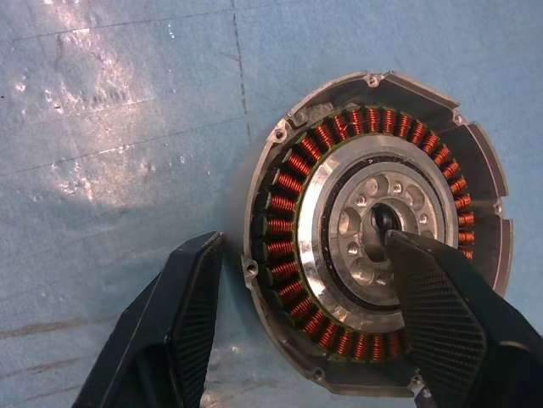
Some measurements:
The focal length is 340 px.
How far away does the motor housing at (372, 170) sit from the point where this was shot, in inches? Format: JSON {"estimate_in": 4.0}
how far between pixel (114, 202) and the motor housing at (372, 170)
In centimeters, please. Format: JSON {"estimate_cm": 7.9}
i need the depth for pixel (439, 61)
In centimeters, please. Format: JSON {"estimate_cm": 16.0}
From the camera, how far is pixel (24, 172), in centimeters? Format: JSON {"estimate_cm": 9.2}
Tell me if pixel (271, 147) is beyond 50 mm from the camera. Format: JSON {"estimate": true}
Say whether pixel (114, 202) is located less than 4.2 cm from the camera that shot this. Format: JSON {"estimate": false}
